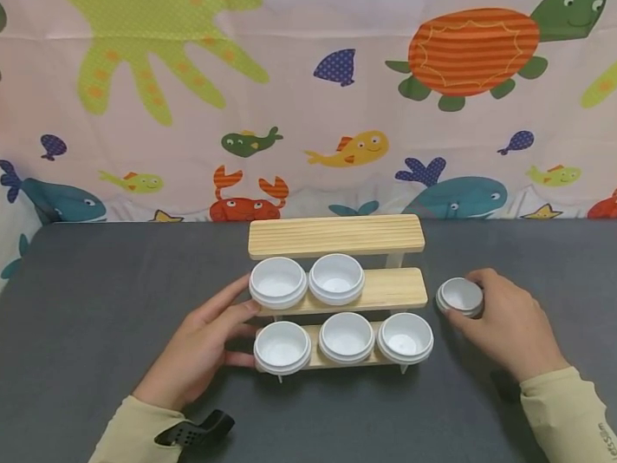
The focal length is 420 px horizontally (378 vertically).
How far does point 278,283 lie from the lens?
1.580 feet

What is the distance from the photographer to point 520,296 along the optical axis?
44.6 cm

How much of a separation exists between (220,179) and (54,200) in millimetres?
272

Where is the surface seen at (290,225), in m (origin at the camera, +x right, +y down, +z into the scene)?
(-0.020, -0.008, 0.492)

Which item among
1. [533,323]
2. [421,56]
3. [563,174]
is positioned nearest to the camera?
[533,323]

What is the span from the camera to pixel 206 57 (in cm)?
49.2

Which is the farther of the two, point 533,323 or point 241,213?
point 241,213

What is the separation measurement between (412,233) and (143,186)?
414 mm

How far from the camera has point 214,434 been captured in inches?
16.70

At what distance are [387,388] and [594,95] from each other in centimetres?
48.0

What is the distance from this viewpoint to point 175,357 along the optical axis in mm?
430

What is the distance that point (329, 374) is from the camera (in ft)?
1.692

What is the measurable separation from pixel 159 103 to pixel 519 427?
0.602m

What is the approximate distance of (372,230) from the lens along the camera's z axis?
0.481 metres

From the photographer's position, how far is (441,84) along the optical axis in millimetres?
505

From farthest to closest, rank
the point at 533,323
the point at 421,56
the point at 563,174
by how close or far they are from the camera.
the point at 563,174 > the point at 421,56 > the point at 533,323

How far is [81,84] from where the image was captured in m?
0.535

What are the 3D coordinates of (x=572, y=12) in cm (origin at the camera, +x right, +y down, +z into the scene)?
(27.9, -25.7, 43.1)

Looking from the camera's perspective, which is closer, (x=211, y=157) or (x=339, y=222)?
(x=339, y=222)

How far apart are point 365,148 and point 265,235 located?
21.1cm

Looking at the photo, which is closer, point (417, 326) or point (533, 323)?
point (533, 323)

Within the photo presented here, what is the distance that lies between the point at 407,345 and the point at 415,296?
62 millimetres

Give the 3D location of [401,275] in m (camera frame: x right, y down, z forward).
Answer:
(0.112, 0.058, 0.494)
